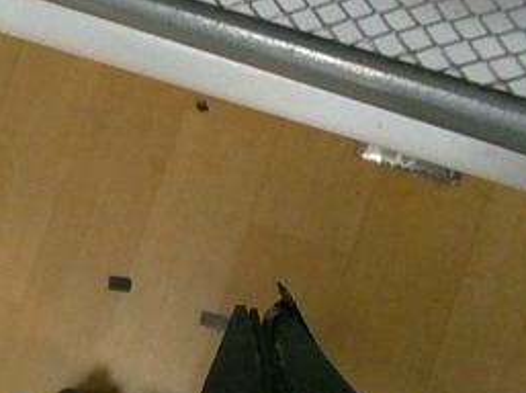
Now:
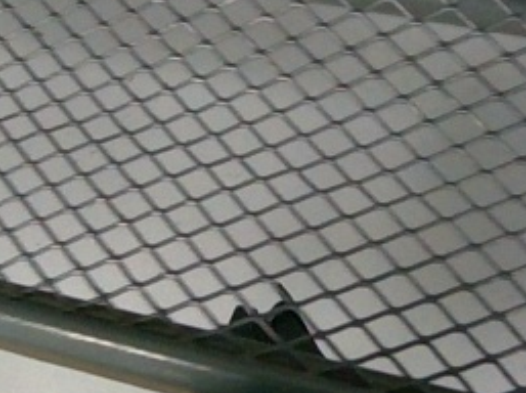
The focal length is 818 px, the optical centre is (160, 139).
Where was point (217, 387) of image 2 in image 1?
on the gripper
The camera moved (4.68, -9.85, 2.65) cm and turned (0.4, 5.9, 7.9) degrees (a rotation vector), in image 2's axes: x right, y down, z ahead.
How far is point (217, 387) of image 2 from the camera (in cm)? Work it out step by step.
Same point in image 1: it moves with the camera, so can't triangulate
Estimated depth ≈ 7.6 cm
